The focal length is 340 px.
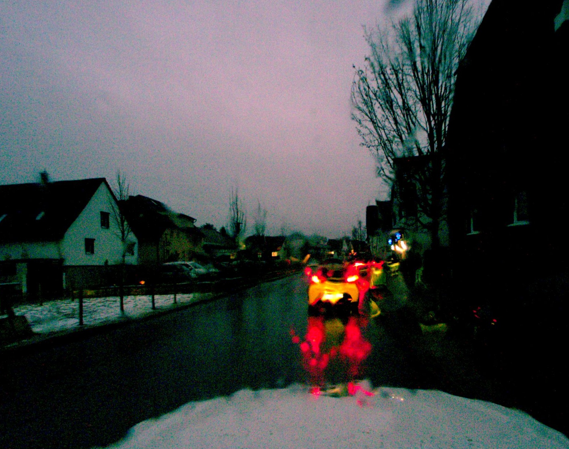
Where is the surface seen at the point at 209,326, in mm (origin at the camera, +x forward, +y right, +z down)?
(8168, -1735, 2425)

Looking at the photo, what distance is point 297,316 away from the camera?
9.08 metres

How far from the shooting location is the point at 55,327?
9.06 m

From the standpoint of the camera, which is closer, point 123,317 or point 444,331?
point 444,331

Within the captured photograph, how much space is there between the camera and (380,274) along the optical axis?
14773mm

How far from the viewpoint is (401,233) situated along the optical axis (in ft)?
89.1

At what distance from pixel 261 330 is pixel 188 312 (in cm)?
405

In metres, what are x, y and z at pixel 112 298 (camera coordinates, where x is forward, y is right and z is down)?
(16.32, -7.67, 3.39)

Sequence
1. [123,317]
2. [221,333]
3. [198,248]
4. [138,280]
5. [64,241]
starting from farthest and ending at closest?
1. [198,248]
2. [64,241]
3. [138,280]
4. [123,317]
5. [221,333]

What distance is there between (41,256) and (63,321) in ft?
71.8

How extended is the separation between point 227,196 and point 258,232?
656 centimetres

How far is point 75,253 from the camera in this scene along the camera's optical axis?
2918 cm

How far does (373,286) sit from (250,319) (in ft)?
25.2

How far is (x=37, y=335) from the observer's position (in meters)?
7.31

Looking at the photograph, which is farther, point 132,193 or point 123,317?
point 132,193

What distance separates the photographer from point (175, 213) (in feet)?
178

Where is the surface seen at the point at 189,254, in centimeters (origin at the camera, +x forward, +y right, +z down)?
(5254, -1364, 460)

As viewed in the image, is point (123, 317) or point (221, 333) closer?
point (221, 333)

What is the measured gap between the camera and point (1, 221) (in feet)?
101

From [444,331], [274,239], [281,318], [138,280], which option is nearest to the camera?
[444,331]

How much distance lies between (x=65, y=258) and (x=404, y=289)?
25771mm

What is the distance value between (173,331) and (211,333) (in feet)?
3.20

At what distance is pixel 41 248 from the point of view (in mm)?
28666
